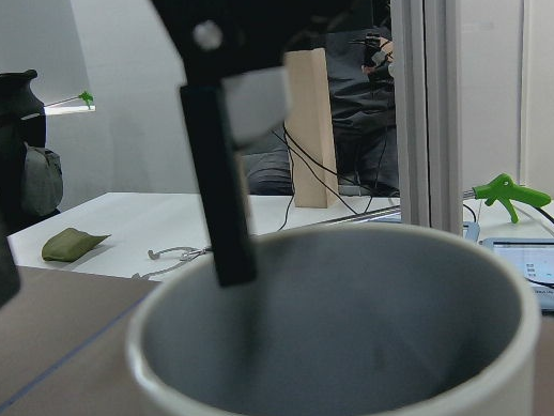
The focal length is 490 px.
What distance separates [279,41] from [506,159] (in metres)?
2.384

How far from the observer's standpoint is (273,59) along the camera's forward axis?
14.4 cm

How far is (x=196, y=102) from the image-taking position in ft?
0.467

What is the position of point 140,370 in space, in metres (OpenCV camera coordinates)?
(-0.026, 0.031, 0.097)

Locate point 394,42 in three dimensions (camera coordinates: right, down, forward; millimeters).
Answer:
(112, -159, 466)

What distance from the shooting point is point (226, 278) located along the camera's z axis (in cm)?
14.7

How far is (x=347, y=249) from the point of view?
140mm

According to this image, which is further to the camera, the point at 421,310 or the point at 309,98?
the point at 309,98

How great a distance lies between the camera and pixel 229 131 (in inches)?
5.74

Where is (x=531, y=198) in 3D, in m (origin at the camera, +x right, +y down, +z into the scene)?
(0.516, -0.019, 0.979)

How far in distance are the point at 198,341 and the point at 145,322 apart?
1.9 centimetres

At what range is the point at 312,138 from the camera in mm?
1225

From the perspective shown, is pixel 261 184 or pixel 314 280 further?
pixel 261 184

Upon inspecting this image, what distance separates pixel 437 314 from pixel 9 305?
0.764 meters

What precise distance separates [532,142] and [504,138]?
0.395 ft

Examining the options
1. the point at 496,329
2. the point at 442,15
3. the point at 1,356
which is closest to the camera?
the point at 496,329

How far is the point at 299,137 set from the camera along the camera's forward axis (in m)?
1.236

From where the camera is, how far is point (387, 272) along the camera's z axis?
138mm

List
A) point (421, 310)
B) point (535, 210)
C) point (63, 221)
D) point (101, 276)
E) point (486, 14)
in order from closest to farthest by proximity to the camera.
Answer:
point (421, 310), point (101, 276), point (535, 210), point (63, 221), point (486, 14)

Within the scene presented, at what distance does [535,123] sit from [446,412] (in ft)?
7.906

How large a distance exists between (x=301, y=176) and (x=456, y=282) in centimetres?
114.7

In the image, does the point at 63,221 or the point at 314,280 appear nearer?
the point at 314,280

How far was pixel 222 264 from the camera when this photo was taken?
0.152m
